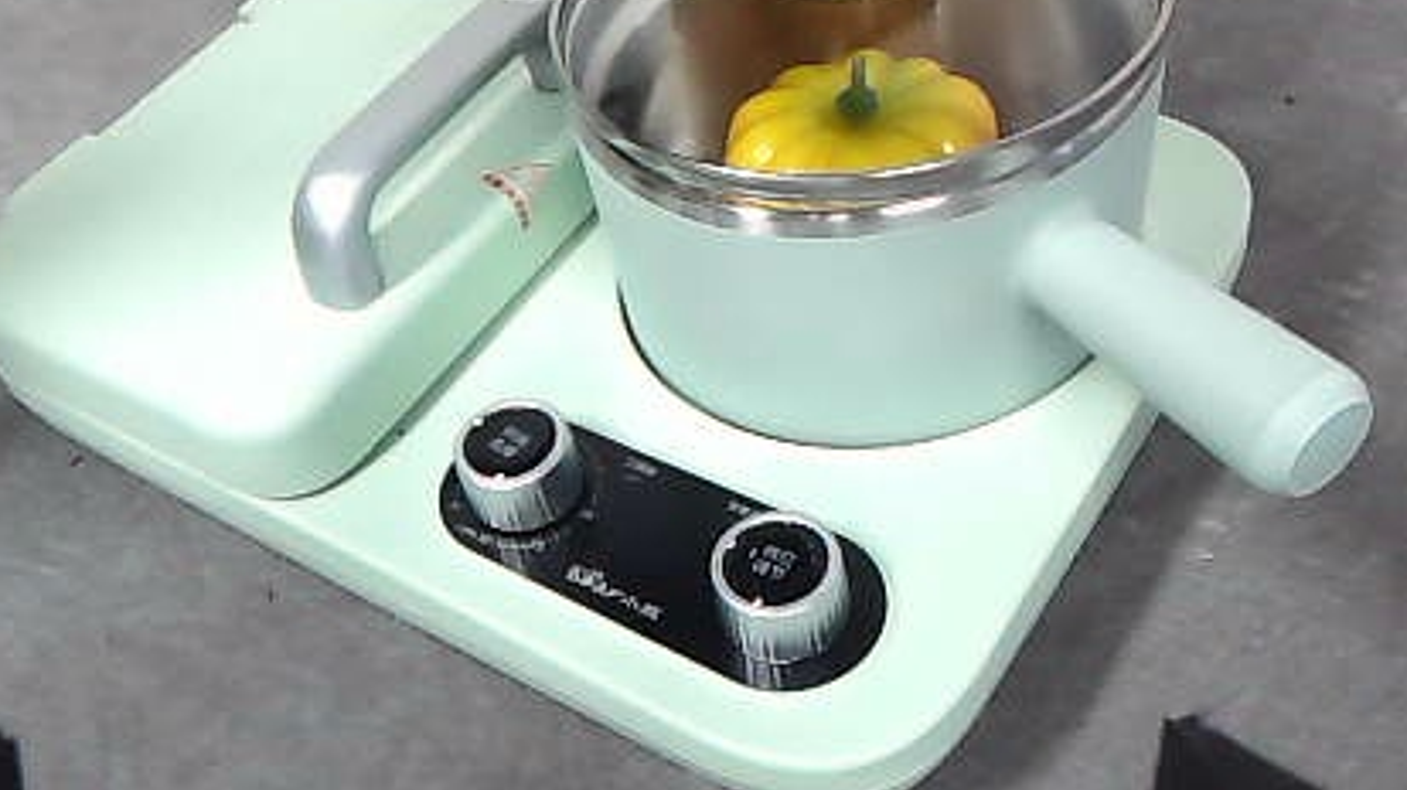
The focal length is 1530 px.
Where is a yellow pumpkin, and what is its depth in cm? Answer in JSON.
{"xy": [856, 114], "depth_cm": 43.0}
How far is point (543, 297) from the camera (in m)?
0.487
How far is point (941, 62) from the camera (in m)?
0.441
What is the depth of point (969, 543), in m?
0.393
